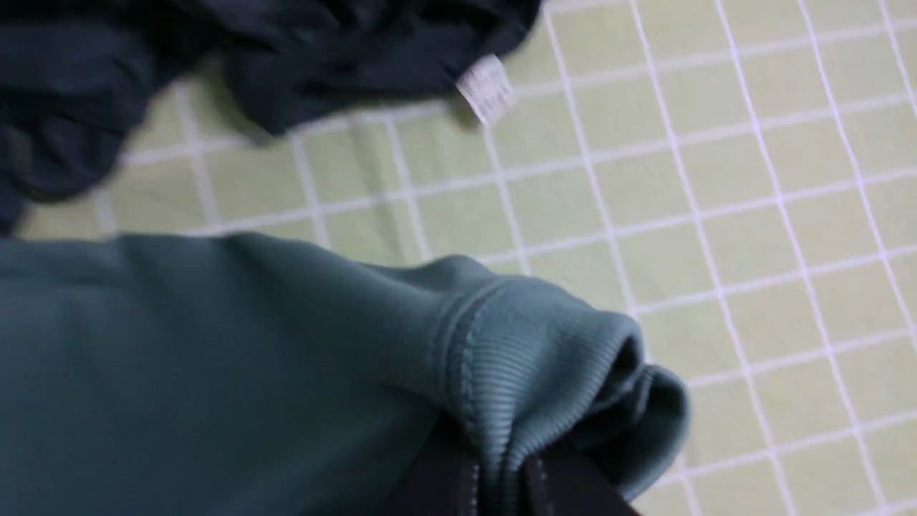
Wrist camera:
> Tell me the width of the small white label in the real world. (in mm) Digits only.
23
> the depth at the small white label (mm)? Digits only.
311
